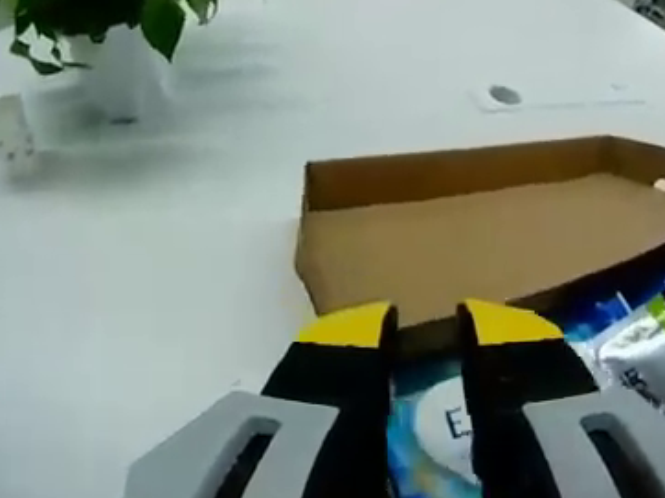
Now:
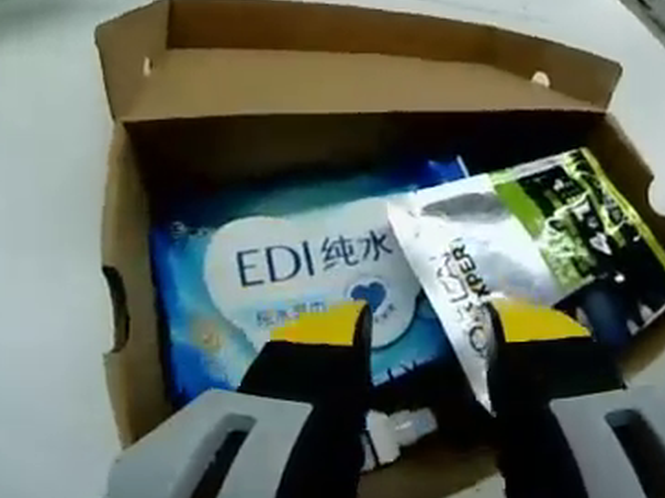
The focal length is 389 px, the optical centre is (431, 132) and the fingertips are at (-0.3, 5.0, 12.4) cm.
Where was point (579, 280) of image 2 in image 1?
out of view
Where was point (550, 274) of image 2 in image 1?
out of view
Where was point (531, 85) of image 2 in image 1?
[654, 192]
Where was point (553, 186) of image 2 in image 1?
out of view
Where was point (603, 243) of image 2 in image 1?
out of view
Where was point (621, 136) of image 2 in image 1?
out of view
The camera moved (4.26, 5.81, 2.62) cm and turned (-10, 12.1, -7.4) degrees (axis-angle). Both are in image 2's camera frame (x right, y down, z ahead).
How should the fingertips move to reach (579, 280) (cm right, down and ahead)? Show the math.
Same point in image 1: out of view, so can't triangulate
Depth ≈ 17.5 cm
Right of the camera ≈ 7.4 cm
Down from the camera ≈ 7.4 cm
Offset = (right, down, depth) - fingertips = (7.4, 7.4, 17.5) - (-0.3, 5.0, 12.4) = (7.7, 2.4, 5.1) cm
Between the fingers? no
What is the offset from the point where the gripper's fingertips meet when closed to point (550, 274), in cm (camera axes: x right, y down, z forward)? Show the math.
Same point in image 1: out of view, so can't triangulate
Depth ≈ 17.2 cm
Right of the camera ≈ 5.7 cm
Down from the camera ≈ 6.8 cm
Offset = (right, down, depth) - fingertips = (5.7, 6.8, 17.2) - (-0.3, 5.0, 12.4) = (6.0, 1.8, 4.8) cm
Between the fingers? no
